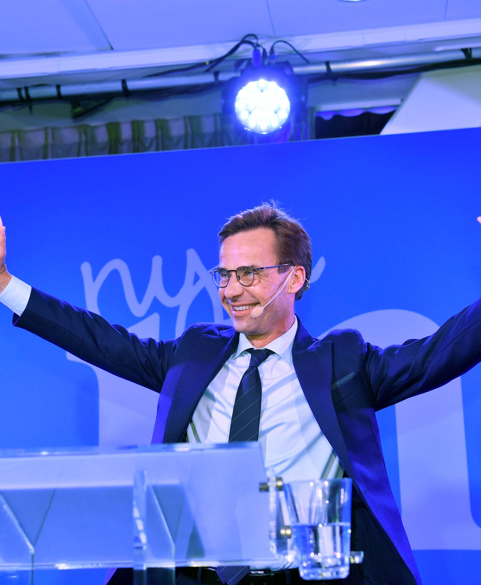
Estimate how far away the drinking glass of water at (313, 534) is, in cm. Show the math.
Opposite edges: (317, 479), (317, 579)
True span ≈ 19.4 cm
Span in pixels = 579 - 479 = 100 px
Focal length ≈ 660 px
Depth = focal length * true span / span in pixels = 660 * 19.4 / 100 = 128.0 cm
